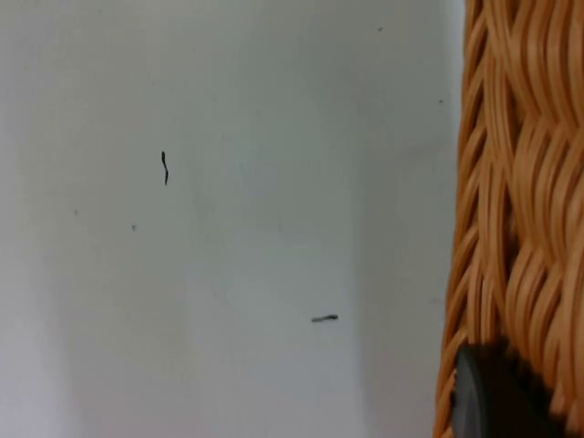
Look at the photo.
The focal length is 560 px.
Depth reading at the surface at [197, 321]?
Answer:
0.238 m
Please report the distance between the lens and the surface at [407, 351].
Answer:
0.286 m
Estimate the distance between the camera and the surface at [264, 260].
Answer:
0.251 m
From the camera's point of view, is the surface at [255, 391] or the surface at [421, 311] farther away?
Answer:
the surface at [421, 311]
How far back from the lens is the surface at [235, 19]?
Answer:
0.237 m
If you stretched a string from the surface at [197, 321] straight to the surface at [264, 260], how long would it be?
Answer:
0.039 m
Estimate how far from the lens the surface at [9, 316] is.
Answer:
0.206 m
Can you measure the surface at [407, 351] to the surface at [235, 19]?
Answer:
0.178 m
